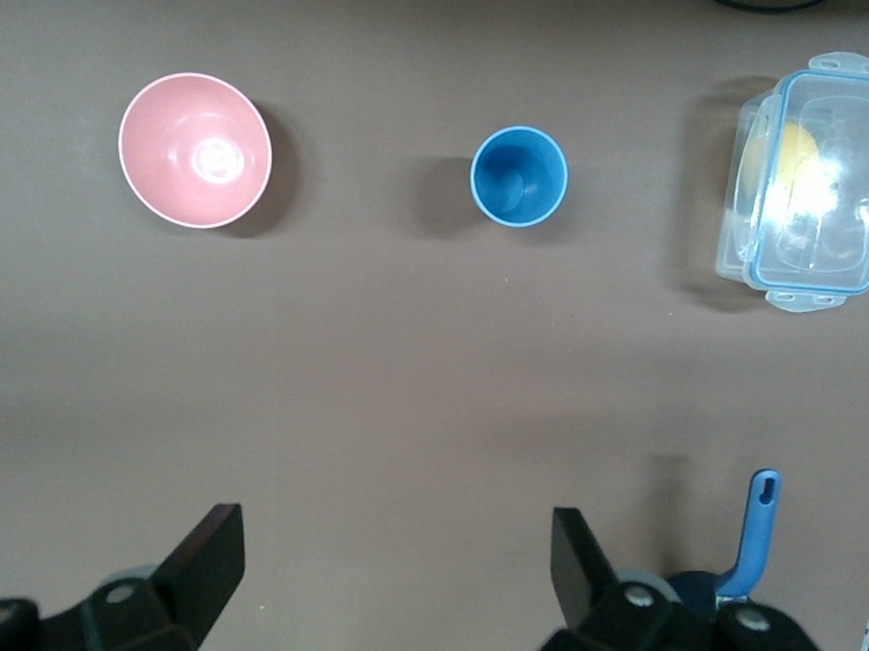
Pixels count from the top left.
<question>Work out how far the pink bowl at 194,148 is from the camera's viewpoint. Measure in centimetres. Just the number.</question>
<answer>51.7</answer>
<question>Between the pink bowl at 194,148 and the blue bowl at 520,166, how far is it? Measure in centimetres. Just the number.</question>
<answer>32.4</answer>
<question>From this vantage point, how far off is the blue bowl at 520,166? Measure in centimetres. Just the number.</question>
<answer>52.7</answer>
